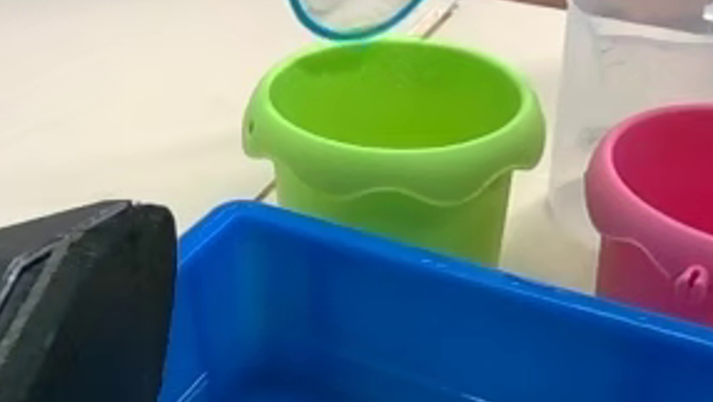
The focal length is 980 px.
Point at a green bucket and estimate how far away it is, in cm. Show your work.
Location: (377, 163)
Edges: (255, 93), (515, 169)
Size in pixels = √((515 - 255)² + (169 - 93)²) = 271 px
Physical size ≈ 10.5 cm
Depth = focal length · physical size / size in pixels = 980 · 10.5 / 271 = 38.0 cm
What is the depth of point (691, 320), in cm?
33.0
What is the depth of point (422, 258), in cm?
32.5
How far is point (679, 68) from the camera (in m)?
0.419
